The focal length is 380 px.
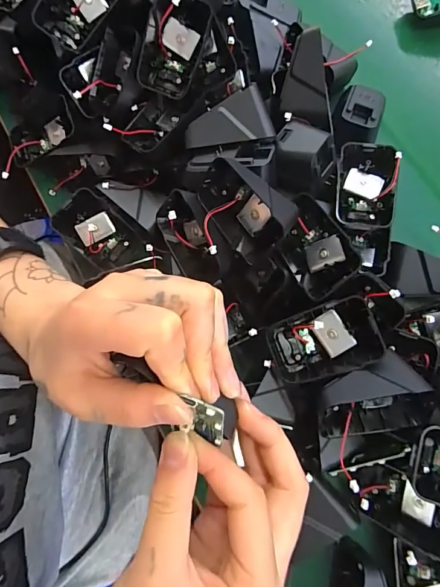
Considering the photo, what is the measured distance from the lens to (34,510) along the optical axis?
0.277 m

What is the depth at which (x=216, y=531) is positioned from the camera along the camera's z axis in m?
0.223

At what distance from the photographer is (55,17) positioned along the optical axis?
0.274 m

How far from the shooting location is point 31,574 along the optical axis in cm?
27.0

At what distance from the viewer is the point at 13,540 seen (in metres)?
0.257

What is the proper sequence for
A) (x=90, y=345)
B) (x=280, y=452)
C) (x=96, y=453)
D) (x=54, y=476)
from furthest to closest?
(x=96, y=453) > (x=54, y=476) > (x=280, y=452) > (x=90, y=345)

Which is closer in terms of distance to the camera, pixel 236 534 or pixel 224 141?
pixel 236 534

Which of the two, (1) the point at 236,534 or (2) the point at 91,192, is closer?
(1) the point at 236,534

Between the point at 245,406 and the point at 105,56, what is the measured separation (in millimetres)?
294

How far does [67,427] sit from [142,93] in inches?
11.14

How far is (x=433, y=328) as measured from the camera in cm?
29.0

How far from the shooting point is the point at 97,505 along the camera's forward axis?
15.23 inches

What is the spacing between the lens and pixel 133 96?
29.7 cm

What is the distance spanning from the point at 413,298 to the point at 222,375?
0.172 m

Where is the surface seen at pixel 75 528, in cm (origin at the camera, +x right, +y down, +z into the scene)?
(-12.8, 20.6, 37.8)

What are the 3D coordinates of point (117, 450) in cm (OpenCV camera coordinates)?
(-9.7, 14.6, 39.5)

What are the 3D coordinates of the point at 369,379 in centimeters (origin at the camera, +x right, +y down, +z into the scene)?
(9.2, 5.0, 24.0)

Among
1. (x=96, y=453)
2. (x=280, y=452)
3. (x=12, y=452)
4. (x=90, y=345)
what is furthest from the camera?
(x=96, y=453)

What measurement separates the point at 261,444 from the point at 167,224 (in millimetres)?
167

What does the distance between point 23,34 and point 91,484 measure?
1.370 ft

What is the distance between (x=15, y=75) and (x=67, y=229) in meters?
0.166

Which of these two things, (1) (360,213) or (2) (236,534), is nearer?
(2) (236,534)

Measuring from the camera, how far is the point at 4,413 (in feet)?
0.827
